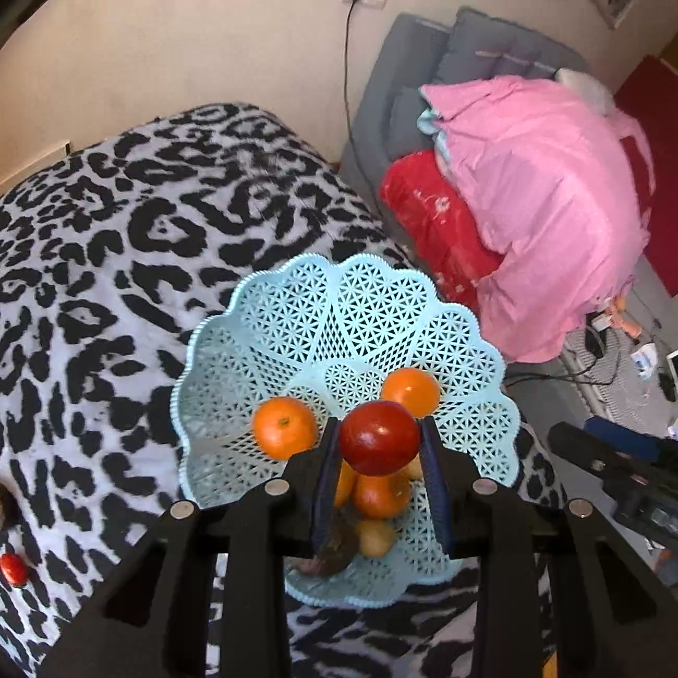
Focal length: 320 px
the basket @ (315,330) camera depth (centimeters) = 22.7
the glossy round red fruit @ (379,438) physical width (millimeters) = 28
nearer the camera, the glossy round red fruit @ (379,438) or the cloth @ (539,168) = glossy round red fruit
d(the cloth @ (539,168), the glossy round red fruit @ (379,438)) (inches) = 37.4
